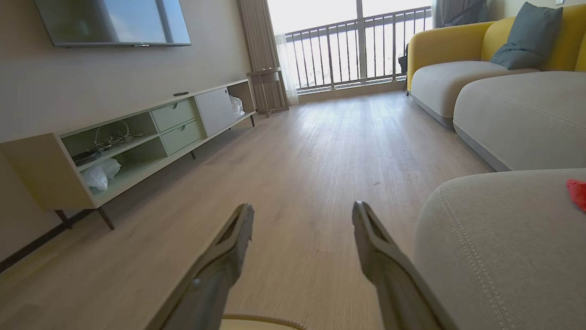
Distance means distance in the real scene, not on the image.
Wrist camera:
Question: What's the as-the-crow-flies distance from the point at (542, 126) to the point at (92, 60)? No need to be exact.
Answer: approx 215 cm

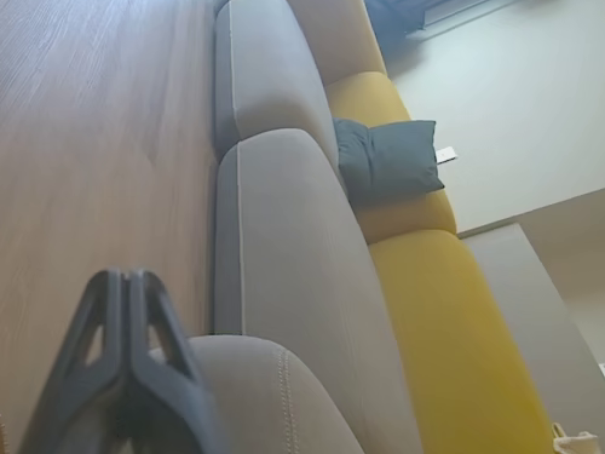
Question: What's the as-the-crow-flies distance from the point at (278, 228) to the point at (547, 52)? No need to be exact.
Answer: approx 198 cm

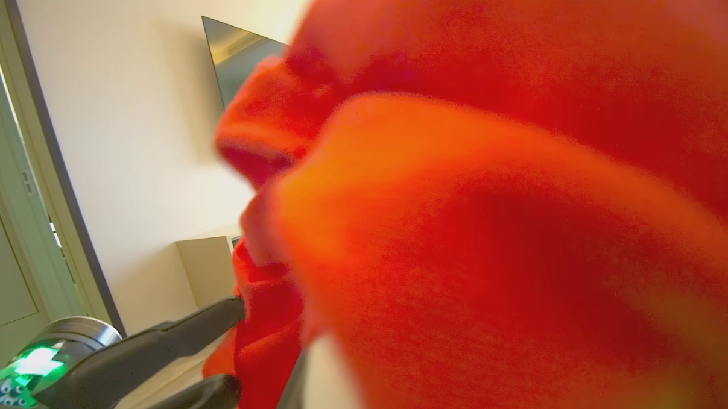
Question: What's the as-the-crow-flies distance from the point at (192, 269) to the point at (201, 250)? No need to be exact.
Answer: approx 13 cm

